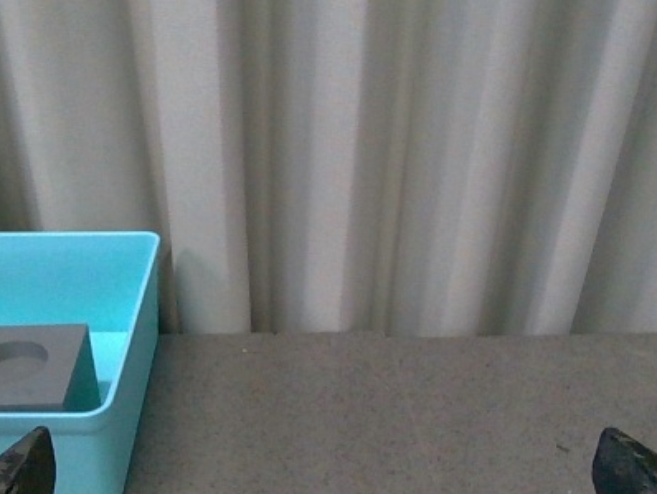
Prompt: Give me the depth of point (68, 45). [millimeters]
Response: around 505 millimetres

Prompt: Tell me how far into the scene point (146, 182) sits, measured from the camera. [millimeters]
Response: around 582 millimetres

Prompt: delta depth point (281, 351) vs point (53, 35)? [millimeters]
Response: around 91 millimetres

Prompt: How far into the scene is point (225, 161), counting from the camera? [millimeters]
Response: around 539 millimetres

Prompt: how far apart point (281, 351) and point (225, 161)
[millimeters]
Response: around 176 millimetres

Prompt: Looking at this photo, what's the depth of point (68, 126)? [millimeters]
Response: around 530 millimetres

Prompt: is point (436, 210) further away than 1100 millimetres from cam
Response: no

Prompt: Any idea how far point (53, 35) is from point (146, 182)? [millimeters]
Response: around 144 millimetres

